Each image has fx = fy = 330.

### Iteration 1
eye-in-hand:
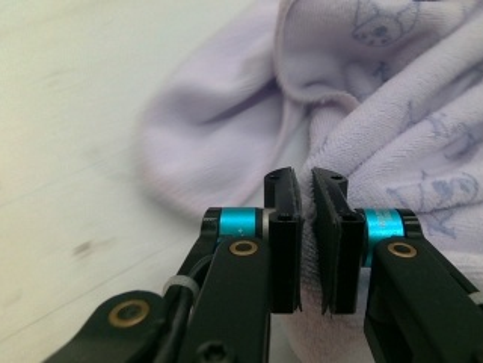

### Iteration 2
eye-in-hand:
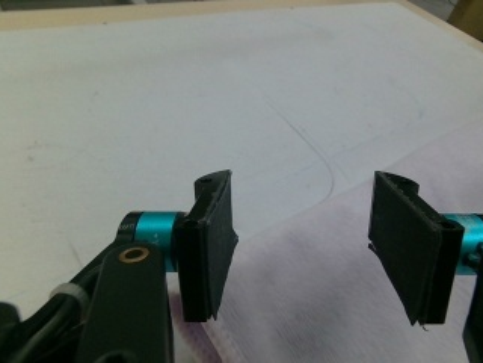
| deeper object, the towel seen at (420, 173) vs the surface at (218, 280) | The towel seen at (420, 173). |
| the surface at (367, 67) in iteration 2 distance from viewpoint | 300 millimetres. |
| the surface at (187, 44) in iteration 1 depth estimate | 208 millimetres. |

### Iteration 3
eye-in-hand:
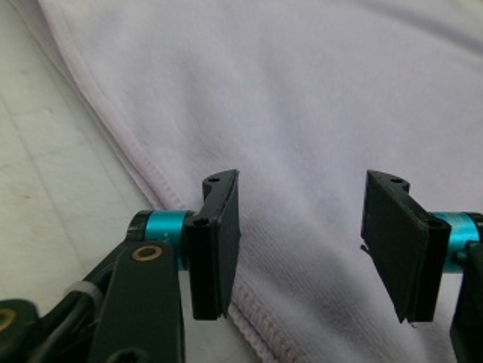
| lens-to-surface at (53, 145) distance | 131 millimetres. |
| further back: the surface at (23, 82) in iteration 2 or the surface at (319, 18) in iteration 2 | The surface at (319, 18) in iteration 2. |
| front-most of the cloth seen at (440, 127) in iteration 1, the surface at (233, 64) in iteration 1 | The cloth seen at (440, 127) in iteration 1. |

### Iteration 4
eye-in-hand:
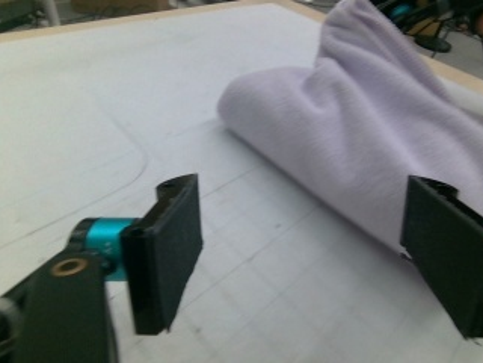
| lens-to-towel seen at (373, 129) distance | 173 millimetres. |
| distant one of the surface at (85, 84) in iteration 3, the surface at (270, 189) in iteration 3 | The surface at (85, 84) in iteration 3. |
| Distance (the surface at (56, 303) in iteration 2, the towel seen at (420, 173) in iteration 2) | 216 millimetres. |
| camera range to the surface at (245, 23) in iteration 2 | 318 millimetres. |
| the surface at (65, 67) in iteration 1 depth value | 204 millimetres. |
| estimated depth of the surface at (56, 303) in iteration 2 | 62 millimetres. |
